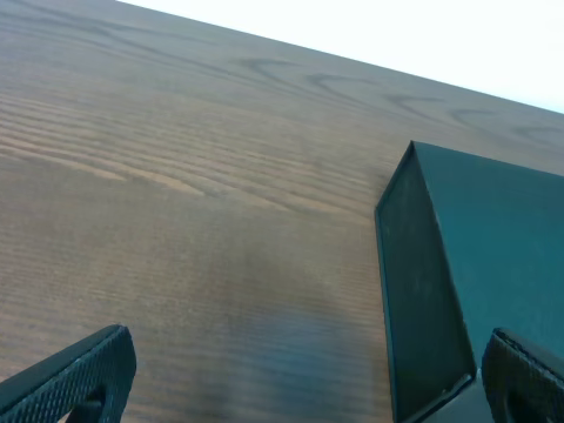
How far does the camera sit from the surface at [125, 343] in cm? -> 9.5 centimetres.
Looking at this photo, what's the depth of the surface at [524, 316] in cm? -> 18.0 centimetres.
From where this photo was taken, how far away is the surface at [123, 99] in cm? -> 38.6 centimetres.
